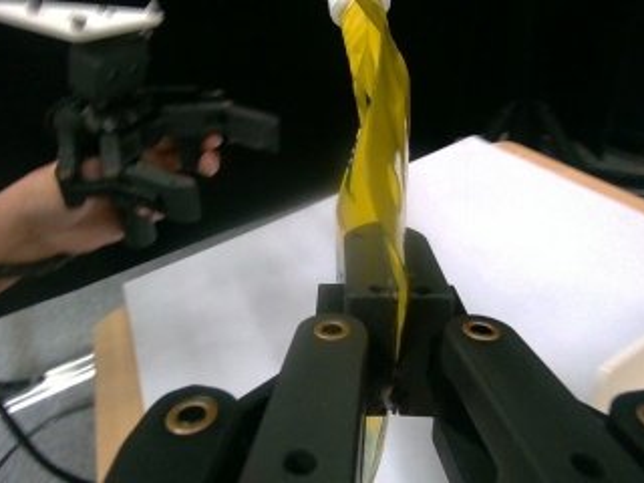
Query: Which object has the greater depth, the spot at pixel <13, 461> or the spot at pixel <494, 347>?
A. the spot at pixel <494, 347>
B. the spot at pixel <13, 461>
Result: B.
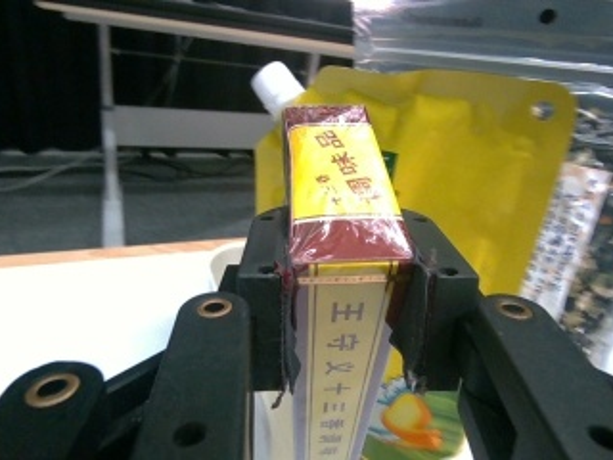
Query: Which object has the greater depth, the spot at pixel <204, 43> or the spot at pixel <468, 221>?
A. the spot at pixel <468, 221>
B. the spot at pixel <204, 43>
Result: B.
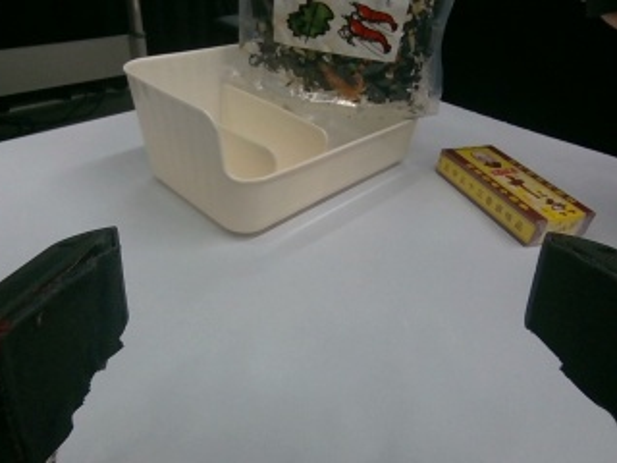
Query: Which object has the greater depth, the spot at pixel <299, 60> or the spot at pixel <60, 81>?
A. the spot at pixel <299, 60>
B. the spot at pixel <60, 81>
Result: B.
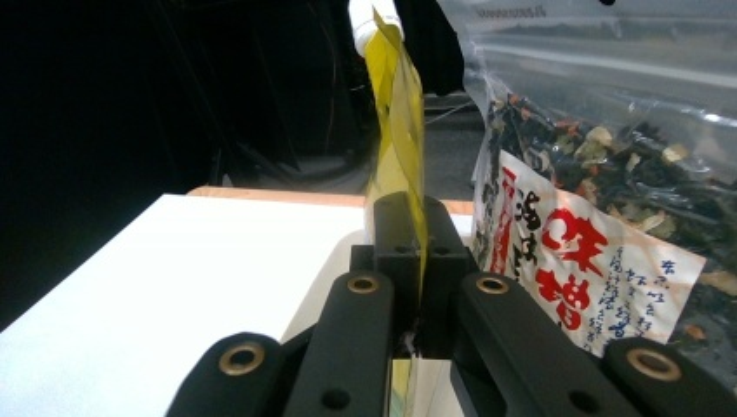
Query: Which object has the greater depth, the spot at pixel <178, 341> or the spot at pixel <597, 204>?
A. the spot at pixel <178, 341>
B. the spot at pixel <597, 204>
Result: A.
